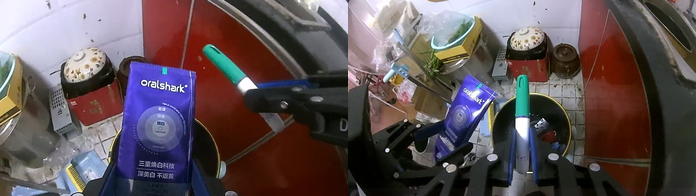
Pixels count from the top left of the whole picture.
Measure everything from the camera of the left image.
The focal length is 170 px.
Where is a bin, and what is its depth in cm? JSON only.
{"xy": [208, 141], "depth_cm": 38.2}
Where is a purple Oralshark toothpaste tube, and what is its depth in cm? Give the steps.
Location: (156, 141)
Endpoints: (118, 154), (191, 161)
Span in pixels = sqrt((191 - 118)^2 + (161 - 154)^2) = 73 px
Actual span ≈ 4.9 cm
Depth = focal length * actual span / span in pixels = 170 * 4.9 / 73 = 11.4 cm
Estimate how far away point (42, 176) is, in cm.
79.6
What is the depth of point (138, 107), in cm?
11.6
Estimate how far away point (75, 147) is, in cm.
84.6
